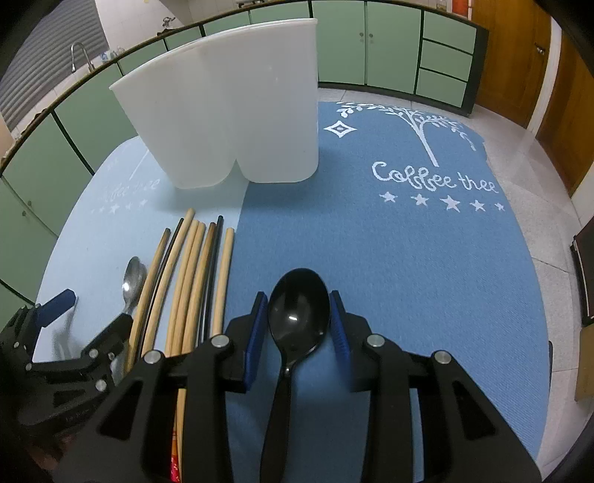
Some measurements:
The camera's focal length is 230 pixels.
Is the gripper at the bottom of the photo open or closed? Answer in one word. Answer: Open
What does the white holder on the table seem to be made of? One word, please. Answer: Plastic
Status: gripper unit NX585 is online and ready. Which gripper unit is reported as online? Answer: The gripper unit reported as online is NX585.
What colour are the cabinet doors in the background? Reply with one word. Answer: Green
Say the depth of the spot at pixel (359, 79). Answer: around 1305mm
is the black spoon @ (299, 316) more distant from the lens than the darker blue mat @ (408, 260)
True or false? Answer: false
